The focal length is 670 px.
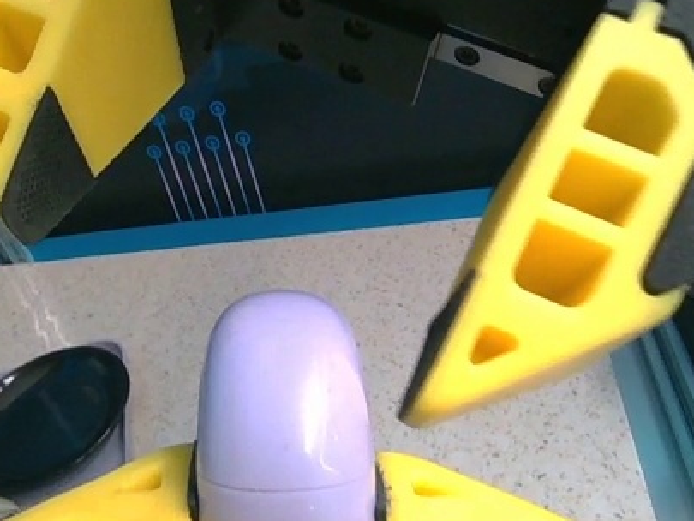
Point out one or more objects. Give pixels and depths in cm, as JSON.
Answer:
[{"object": "case", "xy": [283, 437], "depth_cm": 7.0}]

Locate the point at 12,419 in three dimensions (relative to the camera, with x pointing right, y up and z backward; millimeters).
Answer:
(-278, -132, -532)

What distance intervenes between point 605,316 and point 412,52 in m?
0.079

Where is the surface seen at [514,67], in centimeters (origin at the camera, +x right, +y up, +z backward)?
(3.6, 4.2, -14.9)

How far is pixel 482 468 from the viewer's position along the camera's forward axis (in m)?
0.440

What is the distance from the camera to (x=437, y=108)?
689 millimetres

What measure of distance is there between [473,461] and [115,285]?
43.3 cm

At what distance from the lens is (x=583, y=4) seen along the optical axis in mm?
123

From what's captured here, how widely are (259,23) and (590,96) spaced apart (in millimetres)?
91

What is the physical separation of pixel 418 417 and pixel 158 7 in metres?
0.090

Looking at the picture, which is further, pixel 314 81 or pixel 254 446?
pixel 314 81

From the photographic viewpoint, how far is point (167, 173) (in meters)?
0.770

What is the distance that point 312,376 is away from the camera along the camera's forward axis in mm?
77

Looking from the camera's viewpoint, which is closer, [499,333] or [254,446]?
[254,446]

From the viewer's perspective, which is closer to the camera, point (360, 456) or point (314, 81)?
point (360, 456)

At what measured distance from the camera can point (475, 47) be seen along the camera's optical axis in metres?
0.146

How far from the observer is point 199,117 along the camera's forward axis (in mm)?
723

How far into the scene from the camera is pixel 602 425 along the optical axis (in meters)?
0.453
